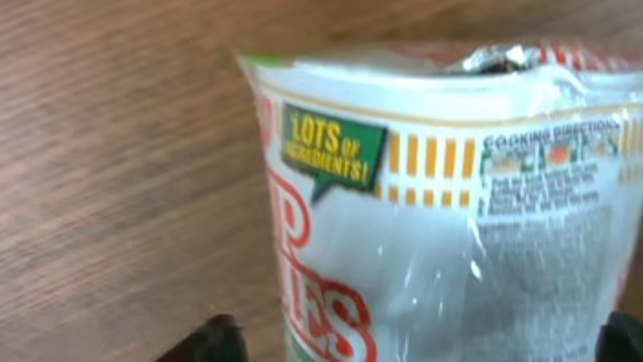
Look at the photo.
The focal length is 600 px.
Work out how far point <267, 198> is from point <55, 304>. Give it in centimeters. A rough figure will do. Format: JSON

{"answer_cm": 7}

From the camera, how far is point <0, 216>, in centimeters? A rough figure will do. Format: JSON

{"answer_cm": 18}

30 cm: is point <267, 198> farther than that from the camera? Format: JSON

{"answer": false}

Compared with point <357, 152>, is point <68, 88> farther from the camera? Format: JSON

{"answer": true}

